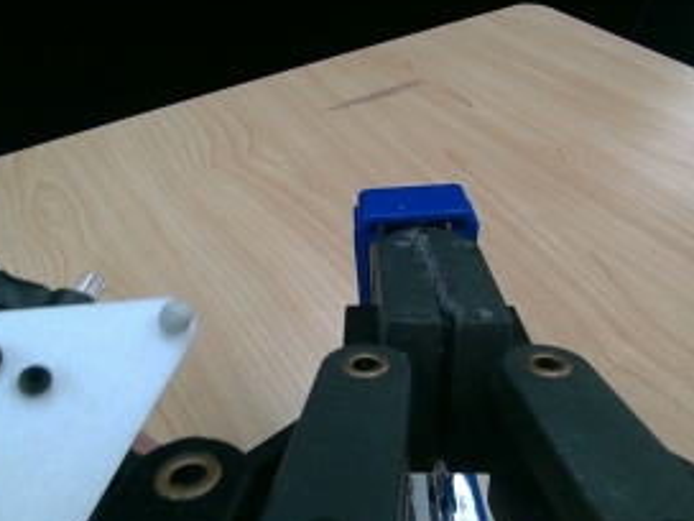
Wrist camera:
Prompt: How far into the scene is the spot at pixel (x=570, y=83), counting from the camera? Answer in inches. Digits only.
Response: 16.2

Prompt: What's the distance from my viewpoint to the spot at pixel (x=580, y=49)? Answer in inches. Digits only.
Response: 17.8

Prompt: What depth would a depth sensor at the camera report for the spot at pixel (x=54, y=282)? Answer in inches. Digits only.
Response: 11.4

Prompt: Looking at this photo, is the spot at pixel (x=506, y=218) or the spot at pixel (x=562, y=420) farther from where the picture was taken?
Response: spot at pixel (x=506, y=218)

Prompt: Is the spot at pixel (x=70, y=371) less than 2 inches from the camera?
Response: No.

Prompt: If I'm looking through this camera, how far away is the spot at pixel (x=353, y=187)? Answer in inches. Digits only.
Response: 13.1

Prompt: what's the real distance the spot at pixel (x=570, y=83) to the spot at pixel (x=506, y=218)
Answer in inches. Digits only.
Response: 6.8

